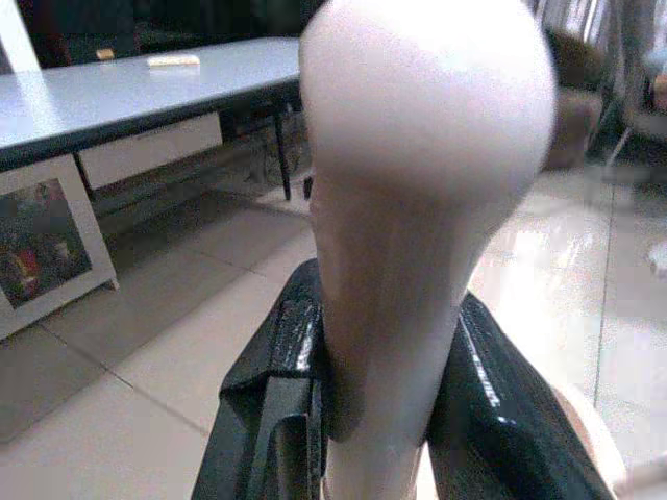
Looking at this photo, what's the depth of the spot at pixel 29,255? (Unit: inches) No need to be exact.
44 inches, roughly.

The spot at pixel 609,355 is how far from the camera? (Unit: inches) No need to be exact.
The spot at pixel 609,355 sits about 41 inches away.

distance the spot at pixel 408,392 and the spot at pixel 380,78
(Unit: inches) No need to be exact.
Around 2 inches.

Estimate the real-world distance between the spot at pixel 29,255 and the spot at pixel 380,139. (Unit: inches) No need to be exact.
Somewhere around 53 inches.

